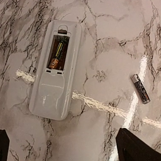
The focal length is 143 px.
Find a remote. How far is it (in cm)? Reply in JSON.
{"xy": [56, 71], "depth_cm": 17.0}
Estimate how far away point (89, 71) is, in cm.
18.6
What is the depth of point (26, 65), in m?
0.20
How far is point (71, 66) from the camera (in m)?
0.17
